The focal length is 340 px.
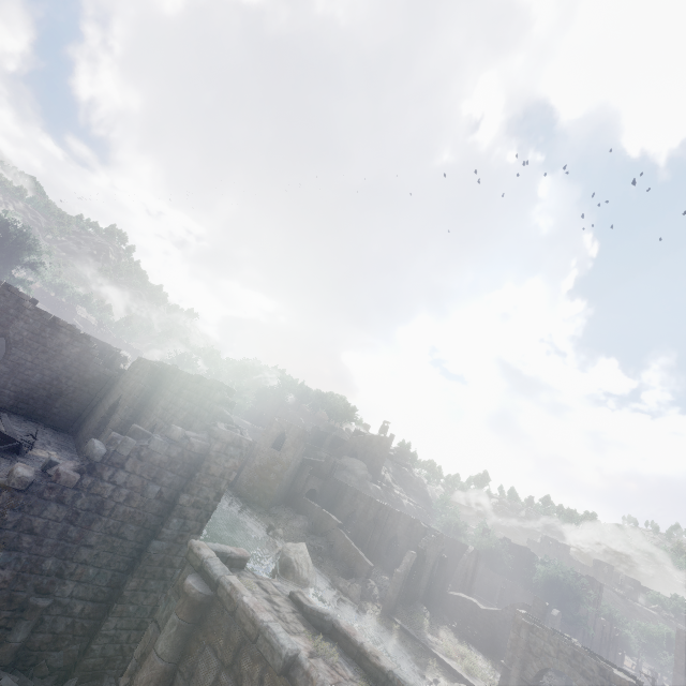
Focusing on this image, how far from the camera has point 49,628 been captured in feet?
29.6

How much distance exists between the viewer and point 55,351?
941 inches

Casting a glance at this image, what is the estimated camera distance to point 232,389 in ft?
46.9

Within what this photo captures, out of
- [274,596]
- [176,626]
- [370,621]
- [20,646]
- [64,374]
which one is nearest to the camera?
[176,626]

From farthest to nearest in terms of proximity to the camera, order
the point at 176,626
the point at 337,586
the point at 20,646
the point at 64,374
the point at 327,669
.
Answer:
the point at 337,586 > the point at 64,374 > the point at 20,646 > the point at 176,626 > the point at 327,669

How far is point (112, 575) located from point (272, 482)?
3860 centimetres

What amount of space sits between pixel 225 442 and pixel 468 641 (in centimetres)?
3822

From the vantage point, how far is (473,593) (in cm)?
4866

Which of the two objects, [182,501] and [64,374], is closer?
[182,501]

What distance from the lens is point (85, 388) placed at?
25.1 meters

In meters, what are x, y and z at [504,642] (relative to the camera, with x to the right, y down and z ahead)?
(16.42, 30.49, 34.91)

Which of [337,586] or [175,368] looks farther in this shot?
[337,586]

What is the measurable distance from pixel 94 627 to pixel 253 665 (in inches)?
297

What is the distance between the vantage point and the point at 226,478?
459 inches

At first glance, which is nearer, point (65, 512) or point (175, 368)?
point (65, 512)

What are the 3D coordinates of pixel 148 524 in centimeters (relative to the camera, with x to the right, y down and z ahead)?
(-592, 552, 1043)

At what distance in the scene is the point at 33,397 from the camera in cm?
2334

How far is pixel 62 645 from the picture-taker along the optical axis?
922cm

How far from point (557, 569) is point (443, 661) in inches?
1738

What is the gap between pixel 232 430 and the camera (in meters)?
12.5

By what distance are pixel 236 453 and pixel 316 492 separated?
1797 inches

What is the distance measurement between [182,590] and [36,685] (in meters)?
6.19

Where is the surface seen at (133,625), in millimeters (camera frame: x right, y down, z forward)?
(-6133, 8267, 10039)
